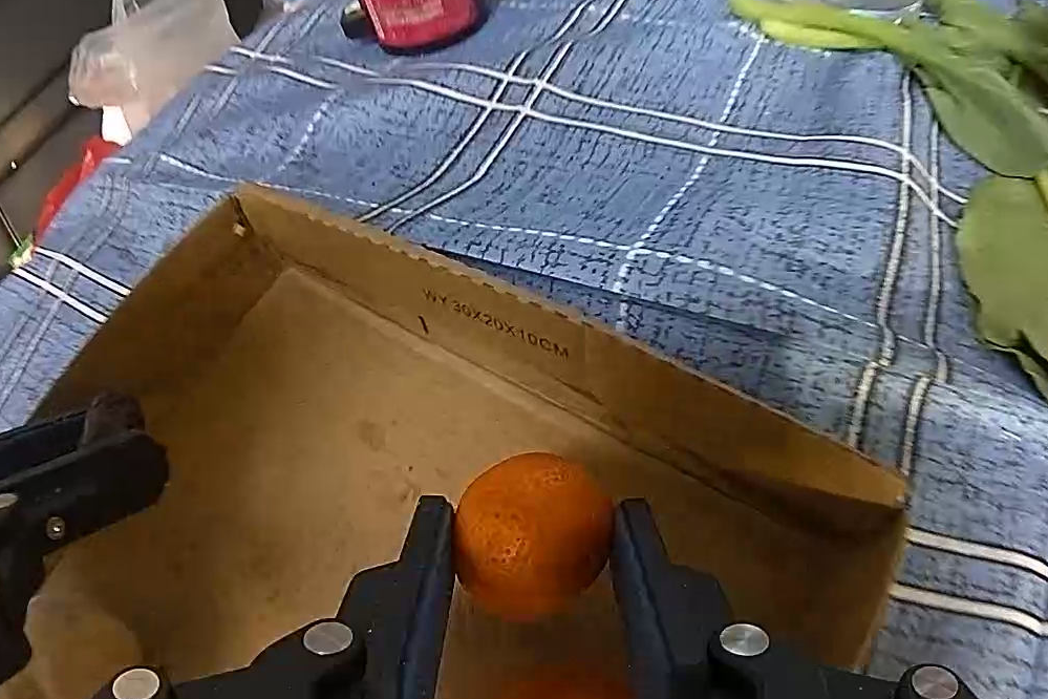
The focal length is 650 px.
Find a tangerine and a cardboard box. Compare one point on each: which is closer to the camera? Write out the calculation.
Tangerine: pixel (532, 525), depth: about 10.7 cm
Cardboard box: pixel (322, 374), depth: about 18.5 cm
Depths: 10.7 < 18.5
Answer: tangerine
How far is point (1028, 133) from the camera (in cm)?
17.2
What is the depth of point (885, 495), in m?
0.103
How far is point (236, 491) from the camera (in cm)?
16.9
